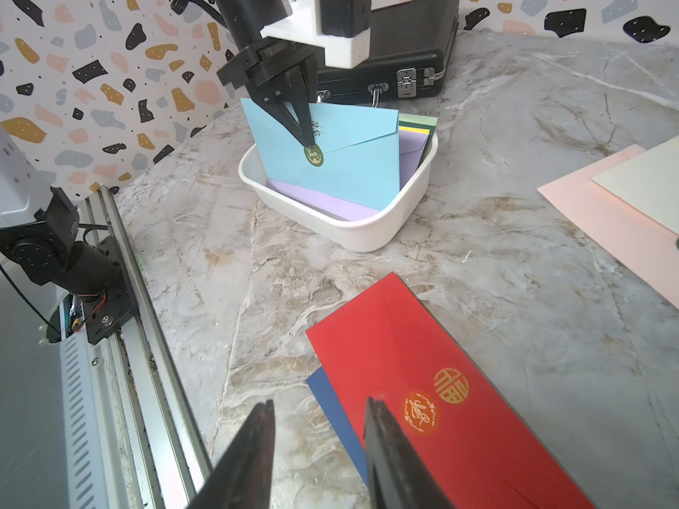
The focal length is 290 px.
Query: Is the gripper currently to the right of the light blue envelope located at (x=350, y=162), so that it must move left?
Result: No.
Query: Could you estimate how far the white storage box located at (x=341, y=233) is from the fingertips of the gripper, in cm?
Result: The white storage box located at (x=341, y=233) is 22 cm away.
Query: How far to the side of the end effector does the red envelope located at (x=447, y=397) lie, in cm?
Result: It's 10 cm to the right.
Query: How far ahead, along the approach direction, is the red envelope located at (x=447, y=397) from the gripper fingers, in cm?
Result: I'd say 9 cm.
Query: If we only count the gripper's forward direction, how far is the light blue envelope located at (x=350, y=162) from the fingertips, in cm?
Result: 26 cm more.
Query: Which vertical adjustment, up or down in the camera picture, aims the jaws straight at the light blue envelope located at (x=350, y=162)?
Result: Head up to aim at the light blue envelope located at (x=350, y=162).
